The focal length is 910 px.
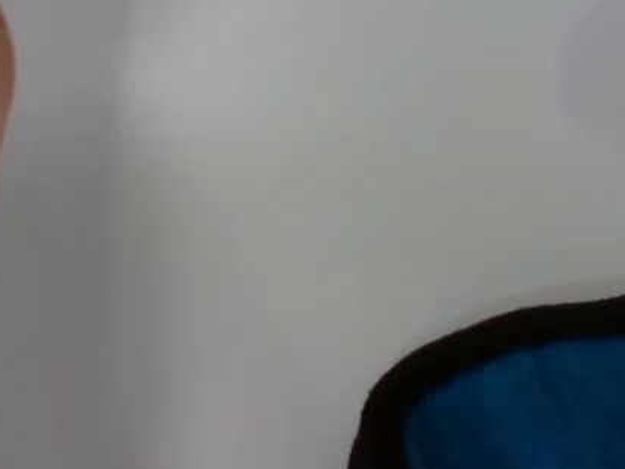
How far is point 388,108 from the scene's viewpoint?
10.27 inches

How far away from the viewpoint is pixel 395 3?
0.27 metres

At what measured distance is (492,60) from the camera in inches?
10.37

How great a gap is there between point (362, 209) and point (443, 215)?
0.02 meters

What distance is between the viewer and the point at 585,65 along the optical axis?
25.8cm

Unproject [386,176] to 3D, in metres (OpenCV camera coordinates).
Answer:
(0.021, -0.016, 0.253)

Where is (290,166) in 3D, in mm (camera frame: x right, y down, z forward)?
(-6, -19, 256)

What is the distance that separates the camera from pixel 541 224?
0.24 meters

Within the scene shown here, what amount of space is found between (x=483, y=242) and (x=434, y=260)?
0.55 inches

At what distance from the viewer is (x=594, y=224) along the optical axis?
0.795 ft

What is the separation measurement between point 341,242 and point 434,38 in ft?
0.23

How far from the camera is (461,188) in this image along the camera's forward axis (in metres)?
0.25

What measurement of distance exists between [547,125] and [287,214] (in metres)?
0.08

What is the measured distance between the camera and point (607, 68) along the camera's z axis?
10.14 inches

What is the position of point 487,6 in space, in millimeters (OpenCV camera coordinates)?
(52, -68, 269)

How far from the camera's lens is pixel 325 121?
0.850 ft

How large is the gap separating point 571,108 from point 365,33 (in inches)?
2.52
